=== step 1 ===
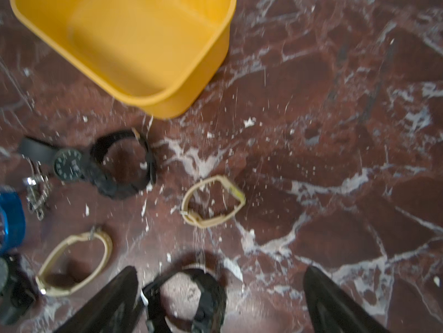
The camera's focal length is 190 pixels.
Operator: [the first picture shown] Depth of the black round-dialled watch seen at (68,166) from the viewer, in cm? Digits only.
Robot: 23.3
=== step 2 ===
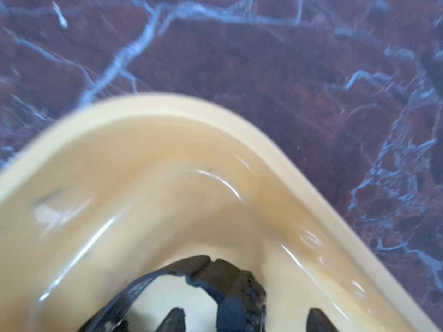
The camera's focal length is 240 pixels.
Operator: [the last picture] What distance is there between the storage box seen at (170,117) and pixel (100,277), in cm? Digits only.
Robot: 10.2
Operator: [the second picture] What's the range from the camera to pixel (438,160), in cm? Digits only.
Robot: 13.4
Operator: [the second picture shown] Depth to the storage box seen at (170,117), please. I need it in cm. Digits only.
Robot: 7.3
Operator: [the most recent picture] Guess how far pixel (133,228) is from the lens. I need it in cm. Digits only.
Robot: 13.1
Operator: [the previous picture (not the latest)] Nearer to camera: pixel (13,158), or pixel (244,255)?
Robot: pixel (244,255)
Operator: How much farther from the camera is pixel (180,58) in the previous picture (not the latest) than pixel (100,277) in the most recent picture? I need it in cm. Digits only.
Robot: 11.7
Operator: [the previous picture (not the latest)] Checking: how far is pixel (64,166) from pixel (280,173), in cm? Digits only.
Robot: 26.5
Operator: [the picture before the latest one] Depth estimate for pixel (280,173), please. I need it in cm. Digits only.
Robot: 21.9
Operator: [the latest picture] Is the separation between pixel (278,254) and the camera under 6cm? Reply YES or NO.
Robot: NO
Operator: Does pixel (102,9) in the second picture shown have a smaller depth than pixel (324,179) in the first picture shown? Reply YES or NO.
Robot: YES
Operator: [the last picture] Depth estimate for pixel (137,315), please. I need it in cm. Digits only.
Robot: 12.9
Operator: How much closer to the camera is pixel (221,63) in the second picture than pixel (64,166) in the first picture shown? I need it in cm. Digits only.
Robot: 9.2
